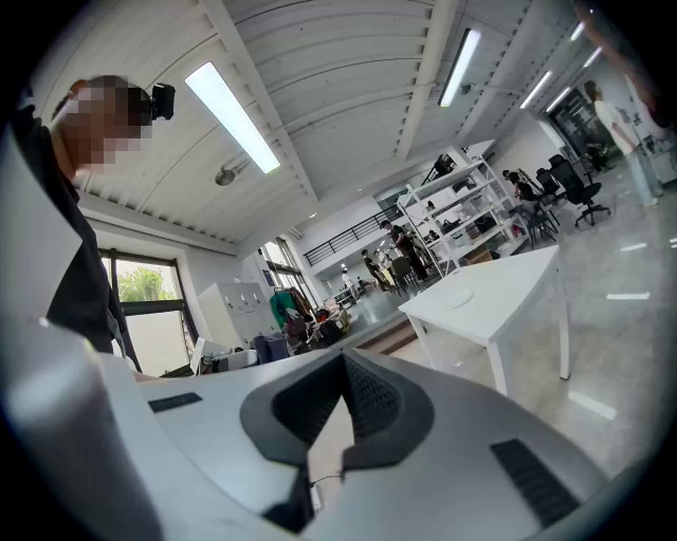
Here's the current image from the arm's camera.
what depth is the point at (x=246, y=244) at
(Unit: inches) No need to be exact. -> Around 121 in
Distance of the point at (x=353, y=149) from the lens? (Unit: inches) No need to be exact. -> Around 92 in
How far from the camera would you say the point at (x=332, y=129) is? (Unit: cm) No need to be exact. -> Around 177 cm
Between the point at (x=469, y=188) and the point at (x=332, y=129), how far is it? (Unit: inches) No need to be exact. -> Around 103 in
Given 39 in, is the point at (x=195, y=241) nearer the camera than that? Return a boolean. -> False
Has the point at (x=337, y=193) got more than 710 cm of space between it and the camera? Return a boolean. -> False
